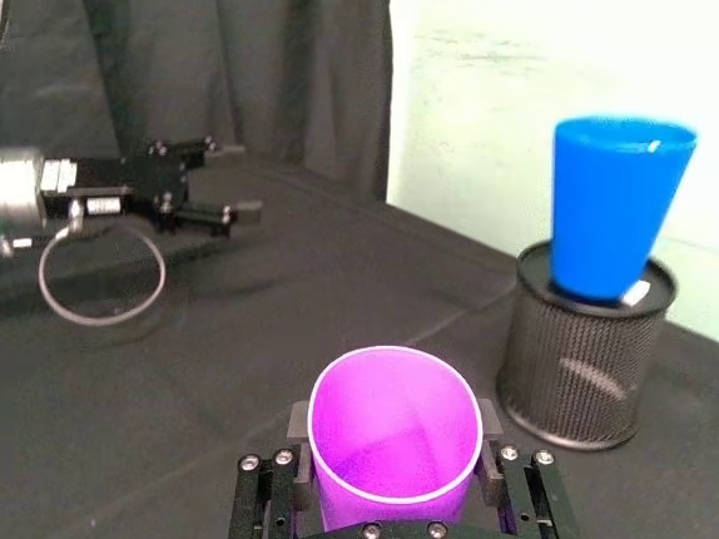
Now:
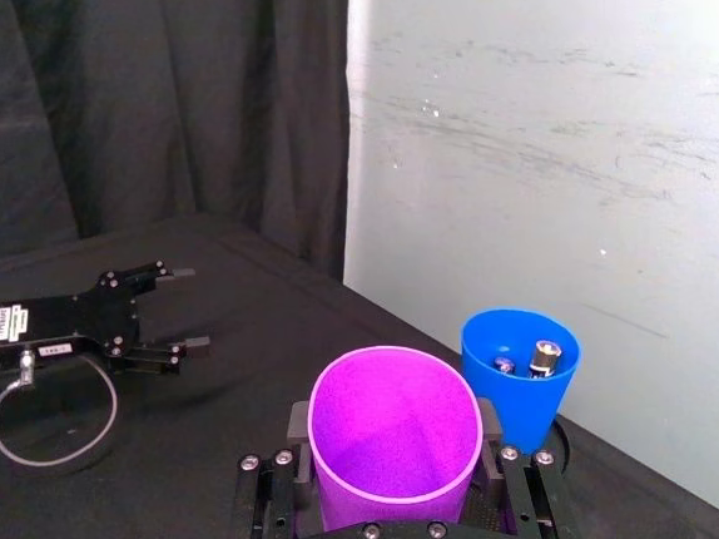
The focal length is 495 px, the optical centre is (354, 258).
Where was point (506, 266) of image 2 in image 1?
hidden
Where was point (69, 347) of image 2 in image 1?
[118, 204]
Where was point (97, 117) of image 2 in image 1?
[141, 44]
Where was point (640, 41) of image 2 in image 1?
out of view
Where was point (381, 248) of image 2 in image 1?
[424, 196]
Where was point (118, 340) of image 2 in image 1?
[168, 196]
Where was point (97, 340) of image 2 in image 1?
[146, 195]
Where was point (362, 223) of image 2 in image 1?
[404, 171]
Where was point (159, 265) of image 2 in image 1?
[208, 141]
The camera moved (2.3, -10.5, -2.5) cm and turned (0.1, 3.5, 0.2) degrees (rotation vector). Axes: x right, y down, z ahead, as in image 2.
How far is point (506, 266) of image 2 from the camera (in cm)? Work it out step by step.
Same point in image 1: hidden, so can't triangulate
Estimated depth ~ 81.8 cm
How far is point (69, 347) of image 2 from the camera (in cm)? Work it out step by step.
Same point in image 1: (118, 204)
Lens distortion: small
Without the rotation = (118, 204) rotated by (-0.1, -3.5, -0.2) degrees = (80, 204)
Disparity in y = 204 - 347 = -143 px
Pixels from centre = 204 - 258 = -54 px
Depth = (focal length * move down - pixels from centre * move ahead) / disparity = (495 * (-10.5) - (-54) * (-2.5)) / (-143) = (-5197.5 - 135) / (-143) = -5332.5 / (-143) = 37.3 cm
